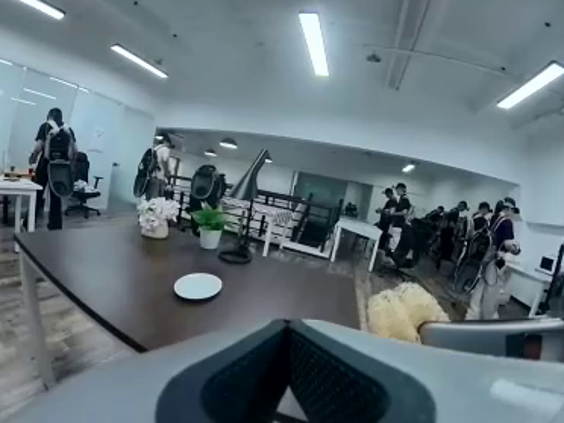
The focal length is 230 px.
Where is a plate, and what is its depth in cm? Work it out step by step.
Pixel: (197, 288)
Edge pixels: (173, 288), (222, 288)
Apparent size = 222 - 173 = 49 px
Physical size ~ 13.8 cm
Depth = focal length * physical size / apparent size = 230 * 13.8 / 49 = 64.8 cm
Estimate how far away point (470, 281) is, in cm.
299.3
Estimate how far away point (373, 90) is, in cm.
367.0
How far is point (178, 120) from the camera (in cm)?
479.3
